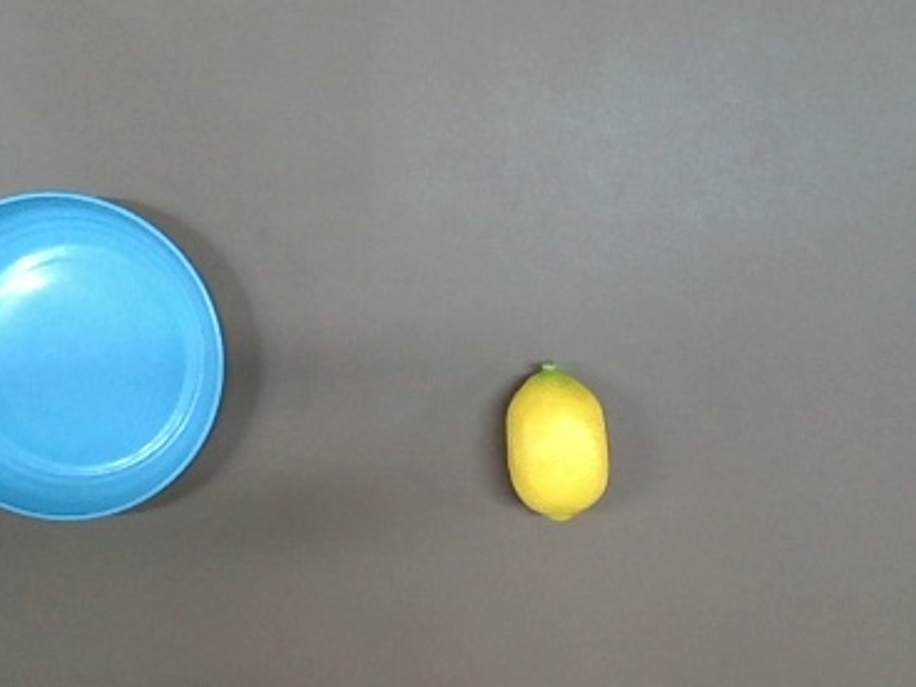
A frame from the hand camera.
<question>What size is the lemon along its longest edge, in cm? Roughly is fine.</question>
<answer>9</answer>
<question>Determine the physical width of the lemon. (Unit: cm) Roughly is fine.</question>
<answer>6</answer>
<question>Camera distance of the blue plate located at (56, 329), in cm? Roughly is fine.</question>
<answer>60</answer>
